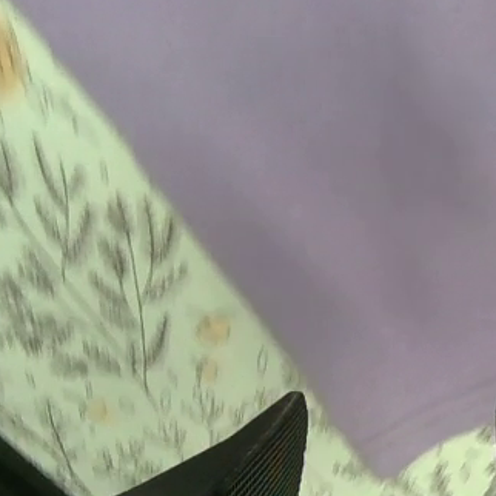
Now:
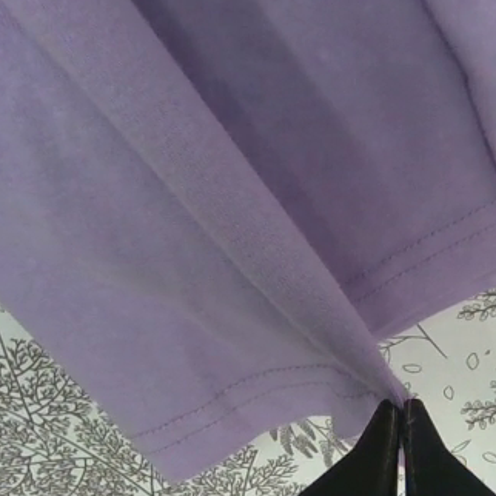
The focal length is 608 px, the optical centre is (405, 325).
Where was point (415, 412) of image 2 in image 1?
on the gripper
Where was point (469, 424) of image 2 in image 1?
out of view
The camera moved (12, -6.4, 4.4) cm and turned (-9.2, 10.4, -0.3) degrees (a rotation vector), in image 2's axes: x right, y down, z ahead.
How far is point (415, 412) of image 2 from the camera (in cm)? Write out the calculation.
Same point in image 1: it moves with the camera, so can't triangulate
Depth by eye ≈ 12.7 cm
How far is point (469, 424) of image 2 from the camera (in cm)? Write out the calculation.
Same point in image 1: out of view, so can't triangulate
Depth by eye ≈ 22.3 cm
